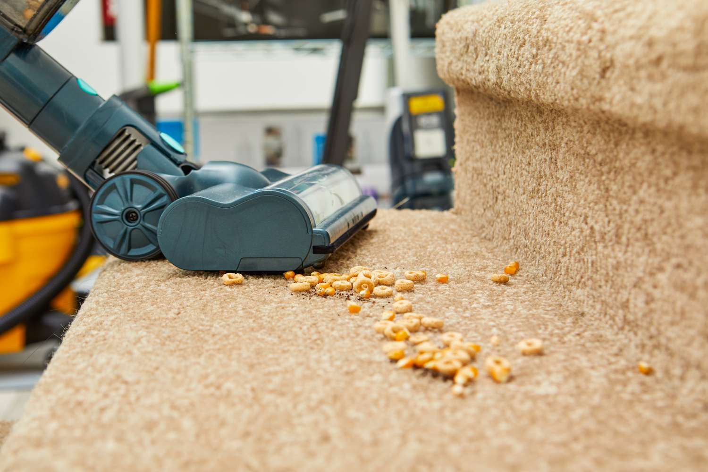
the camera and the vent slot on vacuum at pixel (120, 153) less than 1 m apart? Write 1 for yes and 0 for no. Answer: 1
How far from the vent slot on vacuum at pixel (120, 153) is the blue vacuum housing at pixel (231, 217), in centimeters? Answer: 12.3 cm
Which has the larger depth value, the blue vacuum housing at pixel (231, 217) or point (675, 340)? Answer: the blue vacuum housing at pixel (231, 217)
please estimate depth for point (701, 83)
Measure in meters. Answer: 0.396 m
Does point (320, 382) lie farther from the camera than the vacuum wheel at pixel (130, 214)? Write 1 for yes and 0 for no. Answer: 0
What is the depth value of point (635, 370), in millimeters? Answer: 444 mm
